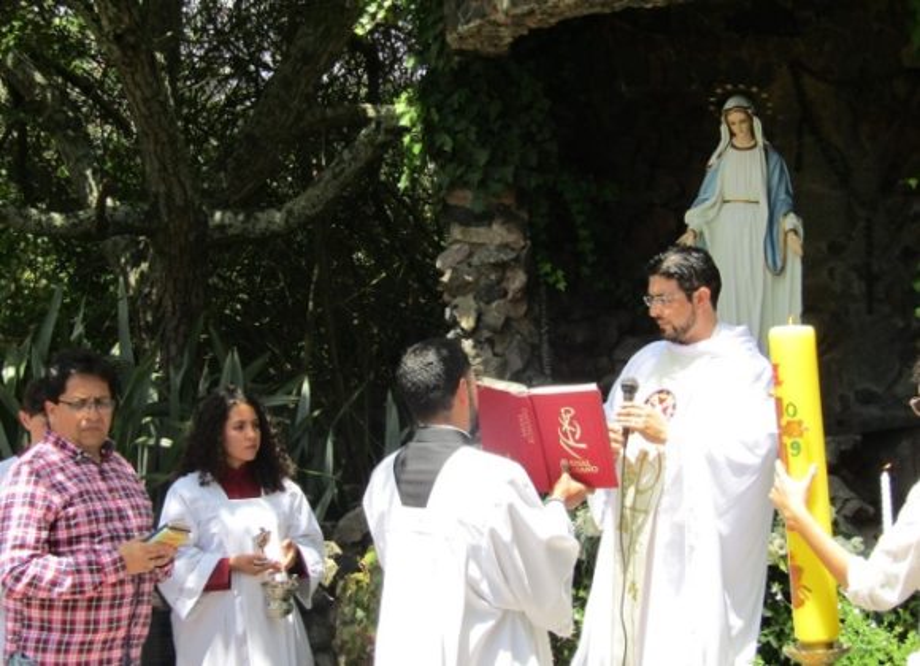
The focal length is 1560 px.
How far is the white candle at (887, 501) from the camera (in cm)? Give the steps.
Edge pixels: (885, 464), (888, 529)
Actual size ≈ 24.0 cm
Size in the image = √((888 − 885)² + (529 − 464)²) = 65 px
Depth = focal length × actual size / size in the image = 1560 × 24.0 / 65 = 576.0 cm
